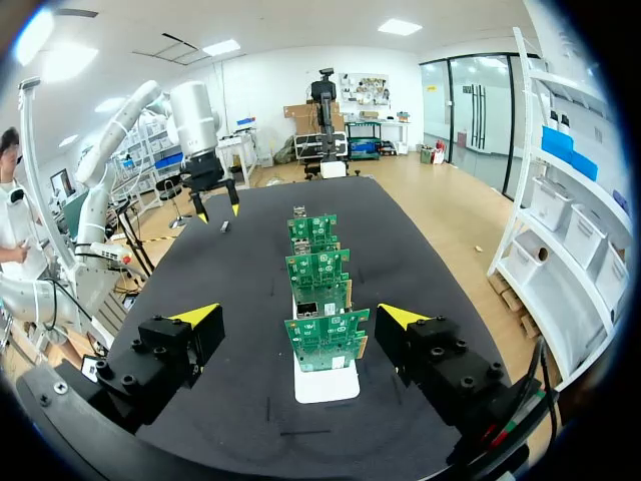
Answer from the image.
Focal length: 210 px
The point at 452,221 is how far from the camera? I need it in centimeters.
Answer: 175.6 centimeters
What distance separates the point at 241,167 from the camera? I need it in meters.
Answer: 2.875 meters
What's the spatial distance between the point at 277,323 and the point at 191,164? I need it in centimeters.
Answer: 40.8 centimeters
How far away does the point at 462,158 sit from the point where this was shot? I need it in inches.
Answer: 121.7 inches
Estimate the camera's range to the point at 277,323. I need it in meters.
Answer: 0.309 meters
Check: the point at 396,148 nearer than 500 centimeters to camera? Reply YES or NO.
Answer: YES
